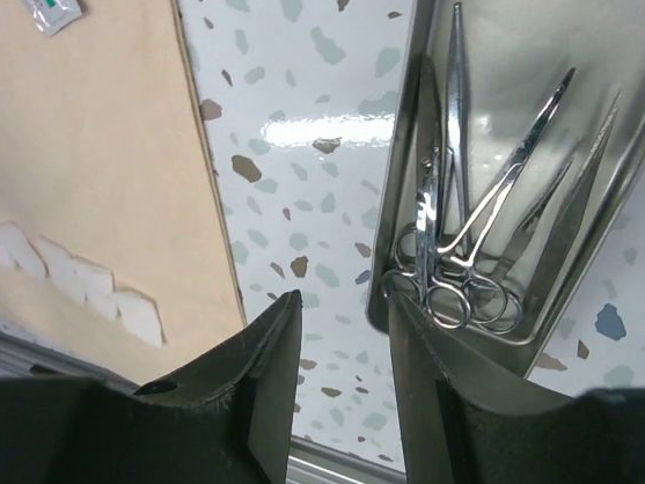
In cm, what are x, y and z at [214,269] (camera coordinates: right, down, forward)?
(-7.8, 2.0, 33.8)

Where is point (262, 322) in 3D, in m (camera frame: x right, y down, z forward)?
(-0.015, 0.020, 0.114)

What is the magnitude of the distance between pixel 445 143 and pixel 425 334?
122mm

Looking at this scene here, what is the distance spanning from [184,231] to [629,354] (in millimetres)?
281

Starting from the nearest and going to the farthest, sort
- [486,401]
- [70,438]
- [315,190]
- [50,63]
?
[70,438] < [486,401] < [315,190] < [50,63]

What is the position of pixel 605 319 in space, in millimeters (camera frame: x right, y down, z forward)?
(134, 37, 208)

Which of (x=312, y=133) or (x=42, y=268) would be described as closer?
(x=312, y=133)

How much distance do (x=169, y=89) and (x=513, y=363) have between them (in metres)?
0.241

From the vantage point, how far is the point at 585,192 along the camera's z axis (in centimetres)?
18.2

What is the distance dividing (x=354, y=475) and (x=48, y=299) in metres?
0.384

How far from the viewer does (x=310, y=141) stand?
9.38 inches

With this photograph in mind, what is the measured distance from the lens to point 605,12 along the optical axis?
14.8 centimetres

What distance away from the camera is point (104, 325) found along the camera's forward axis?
1.593 feet

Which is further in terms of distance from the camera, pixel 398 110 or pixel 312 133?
pixel 312 133

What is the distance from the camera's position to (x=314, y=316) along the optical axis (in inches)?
12.38

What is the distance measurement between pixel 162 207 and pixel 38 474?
0.313m

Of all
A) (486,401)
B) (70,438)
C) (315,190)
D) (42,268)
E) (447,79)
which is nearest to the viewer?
(70,438)

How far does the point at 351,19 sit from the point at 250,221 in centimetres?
14.2

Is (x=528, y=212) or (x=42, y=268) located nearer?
(x=528, y=212)

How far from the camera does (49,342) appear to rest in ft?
2.019

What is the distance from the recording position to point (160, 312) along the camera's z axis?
41.2cm

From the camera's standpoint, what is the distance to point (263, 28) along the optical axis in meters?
0.217

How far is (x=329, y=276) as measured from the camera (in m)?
0.286
